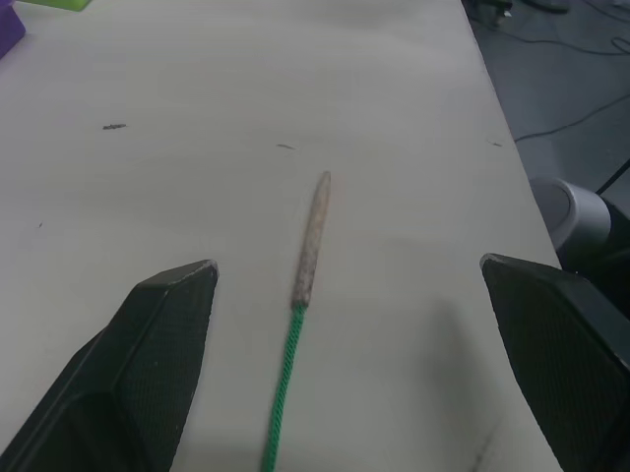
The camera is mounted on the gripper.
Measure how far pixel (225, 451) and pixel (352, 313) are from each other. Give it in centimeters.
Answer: 4.5
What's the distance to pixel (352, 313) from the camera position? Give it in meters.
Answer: 0.105
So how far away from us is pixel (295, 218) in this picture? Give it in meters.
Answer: 0.122
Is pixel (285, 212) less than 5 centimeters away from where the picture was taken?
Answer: nope
